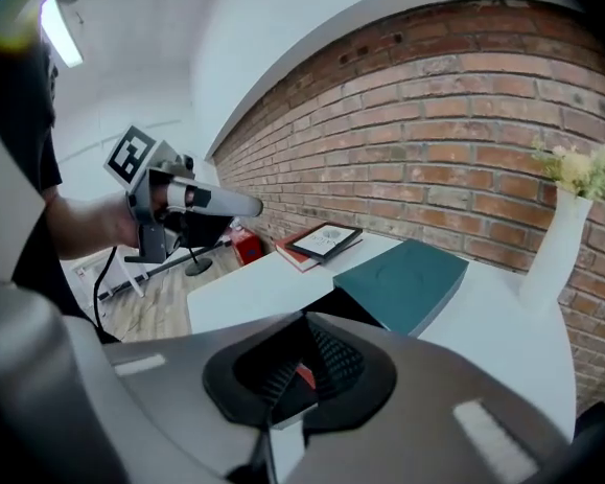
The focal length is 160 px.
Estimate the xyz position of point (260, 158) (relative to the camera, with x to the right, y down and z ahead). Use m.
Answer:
(-0.282, -0.558, 0.957)

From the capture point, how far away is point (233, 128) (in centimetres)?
110.8

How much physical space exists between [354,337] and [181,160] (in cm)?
25.8

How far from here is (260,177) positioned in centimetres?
105.0

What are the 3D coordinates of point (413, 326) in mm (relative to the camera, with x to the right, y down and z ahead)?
(137, 108, 159)

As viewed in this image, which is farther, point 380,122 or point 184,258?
point 184,258

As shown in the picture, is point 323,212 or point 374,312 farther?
point 323,212

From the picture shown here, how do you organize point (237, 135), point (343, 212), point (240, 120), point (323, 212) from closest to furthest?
1. point (343, 212)
2. point (323, 212)
3. point (240, 120)
4. point (237, 135)

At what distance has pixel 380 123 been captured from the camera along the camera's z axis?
14.37 inches

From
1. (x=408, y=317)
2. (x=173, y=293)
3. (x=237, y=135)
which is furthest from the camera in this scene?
(x=173, y=293)

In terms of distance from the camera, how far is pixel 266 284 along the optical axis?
1.267 ft

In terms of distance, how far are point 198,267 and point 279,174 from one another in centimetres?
171.9

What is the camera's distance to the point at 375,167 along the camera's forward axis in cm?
44.2

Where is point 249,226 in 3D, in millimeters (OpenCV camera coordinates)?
(-586, -170, 1675)

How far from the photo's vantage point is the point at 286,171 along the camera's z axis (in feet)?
2.637

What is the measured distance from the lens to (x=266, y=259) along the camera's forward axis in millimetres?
497

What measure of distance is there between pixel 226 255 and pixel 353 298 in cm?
218.0

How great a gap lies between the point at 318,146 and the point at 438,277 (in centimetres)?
60.3

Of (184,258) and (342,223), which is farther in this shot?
(184,258)

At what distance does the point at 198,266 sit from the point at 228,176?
47.79 inches

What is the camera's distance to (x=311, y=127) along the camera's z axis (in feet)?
1.826

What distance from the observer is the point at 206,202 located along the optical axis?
14.9cm

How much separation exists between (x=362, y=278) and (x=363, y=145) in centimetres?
42.7
